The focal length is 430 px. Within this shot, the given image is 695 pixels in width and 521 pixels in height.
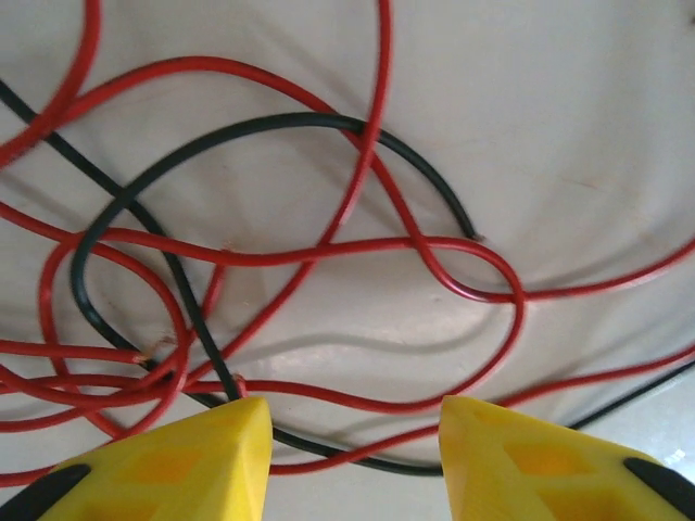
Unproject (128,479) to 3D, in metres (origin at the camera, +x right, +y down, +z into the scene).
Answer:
(-0.032, 0.032, 0.062)

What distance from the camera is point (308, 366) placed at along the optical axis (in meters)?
0.127

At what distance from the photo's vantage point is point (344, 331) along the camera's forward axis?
125mm

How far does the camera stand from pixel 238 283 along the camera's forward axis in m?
0.117

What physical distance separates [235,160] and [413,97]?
0.156ft

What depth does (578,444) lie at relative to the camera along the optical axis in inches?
2.69

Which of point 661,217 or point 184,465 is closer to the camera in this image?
point 184,465

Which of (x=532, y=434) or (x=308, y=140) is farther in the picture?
(x=308, y=140)

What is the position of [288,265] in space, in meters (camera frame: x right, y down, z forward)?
(-0.016, 0.002, 0.117)

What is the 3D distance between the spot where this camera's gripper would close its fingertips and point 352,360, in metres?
0.034

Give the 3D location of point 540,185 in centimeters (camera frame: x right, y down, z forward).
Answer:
(5.3, -2.0, 11.6)

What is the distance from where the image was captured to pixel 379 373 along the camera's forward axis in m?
0.130

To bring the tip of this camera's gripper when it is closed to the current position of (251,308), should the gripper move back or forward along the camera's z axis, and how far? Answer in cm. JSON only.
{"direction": "forward", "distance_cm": 2.6}

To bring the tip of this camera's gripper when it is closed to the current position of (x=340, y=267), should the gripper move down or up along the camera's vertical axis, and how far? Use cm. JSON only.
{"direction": "up", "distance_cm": 3.3}

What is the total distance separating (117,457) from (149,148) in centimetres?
7.1

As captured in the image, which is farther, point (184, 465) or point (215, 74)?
point (215, 74)

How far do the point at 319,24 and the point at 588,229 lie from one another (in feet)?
0.299

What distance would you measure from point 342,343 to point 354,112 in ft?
0.211

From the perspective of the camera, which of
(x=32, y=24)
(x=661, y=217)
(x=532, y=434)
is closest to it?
(x=532, y=434)

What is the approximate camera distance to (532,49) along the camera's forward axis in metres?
0.106

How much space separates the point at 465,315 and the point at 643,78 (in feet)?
0.256

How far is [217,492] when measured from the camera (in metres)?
0.061

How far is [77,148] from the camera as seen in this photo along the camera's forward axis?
10.4 cm

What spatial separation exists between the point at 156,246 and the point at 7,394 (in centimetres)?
6.7

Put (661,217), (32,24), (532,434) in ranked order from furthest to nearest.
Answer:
(661,217) → (32,24) → (532,434)

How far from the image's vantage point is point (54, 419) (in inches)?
4.79

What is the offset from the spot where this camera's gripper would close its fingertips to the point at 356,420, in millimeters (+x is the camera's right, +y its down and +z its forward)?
(1, 16, 41)
